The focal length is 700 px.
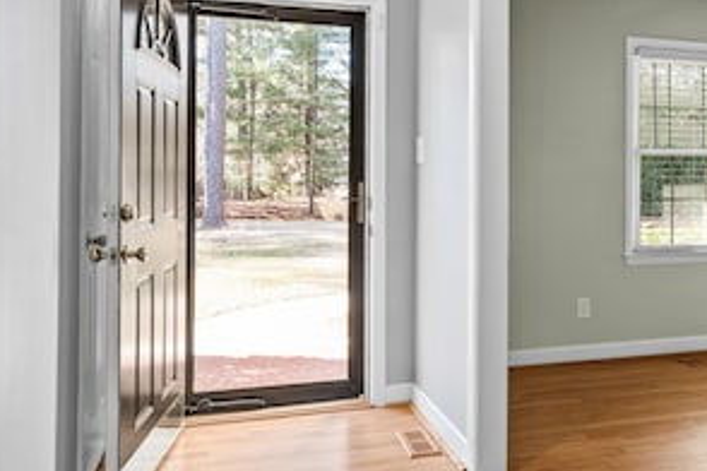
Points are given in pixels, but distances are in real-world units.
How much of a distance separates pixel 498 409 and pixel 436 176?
1.16 meters

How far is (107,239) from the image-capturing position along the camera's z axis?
2682 millimetres

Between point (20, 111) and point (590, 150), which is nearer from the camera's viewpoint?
point (20, 111)

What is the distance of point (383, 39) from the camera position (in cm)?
371

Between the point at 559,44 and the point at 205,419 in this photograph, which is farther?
the point at 559,44

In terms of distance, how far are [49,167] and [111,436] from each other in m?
0.98

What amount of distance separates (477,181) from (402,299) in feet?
3.94

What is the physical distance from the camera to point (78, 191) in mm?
2736

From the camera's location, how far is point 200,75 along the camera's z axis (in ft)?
12.4

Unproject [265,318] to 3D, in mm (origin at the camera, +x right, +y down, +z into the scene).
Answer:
(-448, 434, 4040)

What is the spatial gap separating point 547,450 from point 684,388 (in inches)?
52.5

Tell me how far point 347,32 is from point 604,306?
8.28 ft

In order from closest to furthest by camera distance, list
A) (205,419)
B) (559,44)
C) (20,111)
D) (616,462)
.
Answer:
(20,111)
(616,462)
(205,419)
(559,44)

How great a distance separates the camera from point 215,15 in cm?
376

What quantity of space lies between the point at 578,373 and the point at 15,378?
10.8ft

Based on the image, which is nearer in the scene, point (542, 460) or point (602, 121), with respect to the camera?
point (542, 460)

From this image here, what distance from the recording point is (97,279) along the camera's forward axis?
9.99 ft

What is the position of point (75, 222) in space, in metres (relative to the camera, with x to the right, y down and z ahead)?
(-0.97, -0.06, 2.73)

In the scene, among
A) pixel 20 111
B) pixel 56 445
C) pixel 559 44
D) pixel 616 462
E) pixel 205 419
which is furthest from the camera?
pixel 559 44

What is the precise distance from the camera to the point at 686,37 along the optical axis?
460 centimetres

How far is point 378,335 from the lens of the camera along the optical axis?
12.7 feet

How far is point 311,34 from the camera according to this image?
12.7ft

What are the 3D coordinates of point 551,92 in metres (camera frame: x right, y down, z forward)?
(1.34, -0.96, 4.50)
